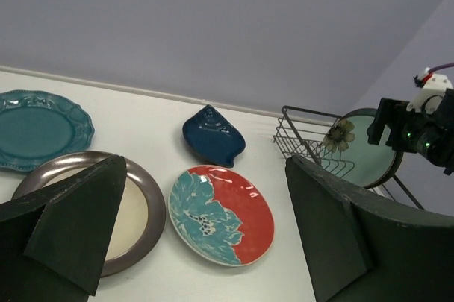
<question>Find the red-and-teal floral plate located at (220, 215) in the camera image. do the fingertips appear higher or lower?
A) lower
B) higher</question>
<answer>B</answer>
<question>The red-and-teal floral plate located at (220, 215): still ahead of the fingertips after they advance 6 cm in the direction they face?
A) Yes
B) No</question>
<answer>A</answer>
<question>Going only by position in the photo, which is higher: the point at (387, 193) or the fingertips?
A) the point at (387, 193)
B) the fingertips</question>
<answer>B</answer>
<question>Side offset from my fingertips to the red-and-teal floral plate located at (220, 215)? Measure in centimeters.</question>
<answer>right: 1.3 cm</answer>
